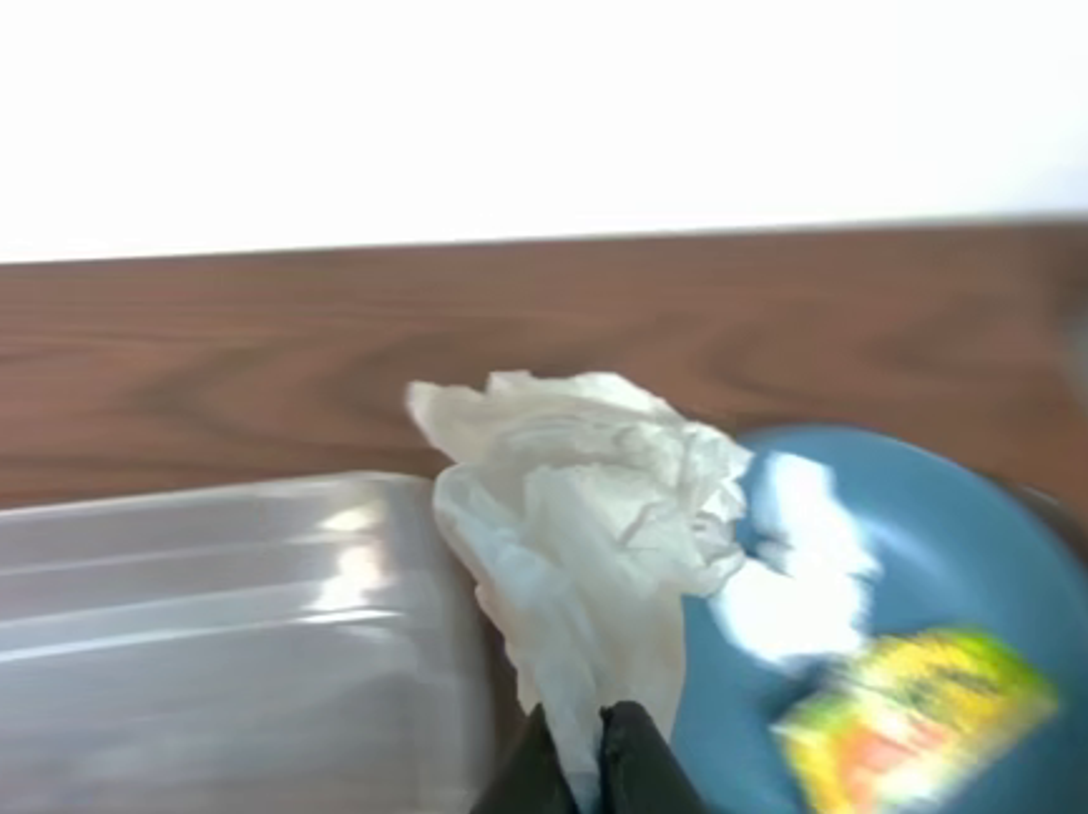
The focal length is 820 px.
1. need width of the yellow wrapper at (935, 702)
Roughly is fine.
6 centimetres
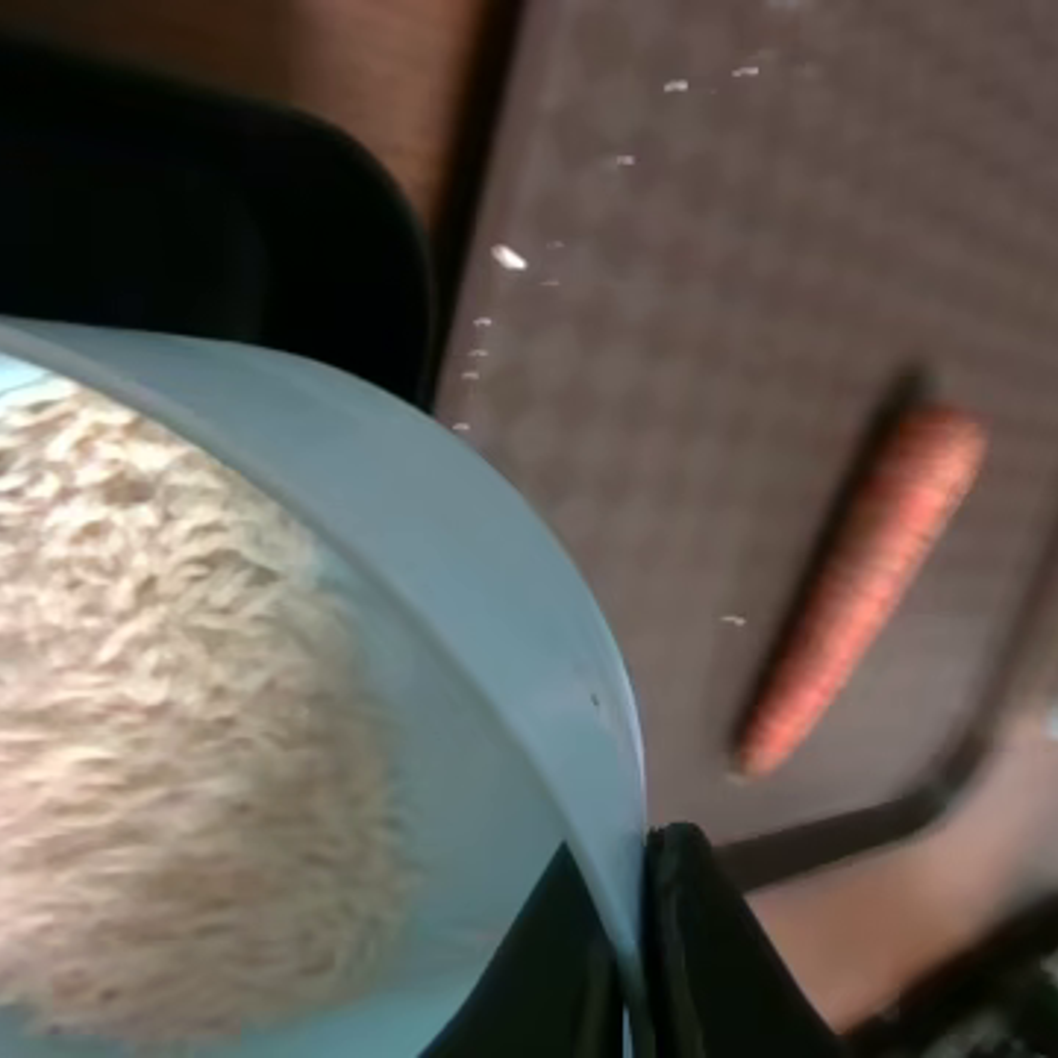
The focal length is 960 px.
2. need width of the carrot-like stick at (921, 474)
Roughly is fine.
2 centimetres
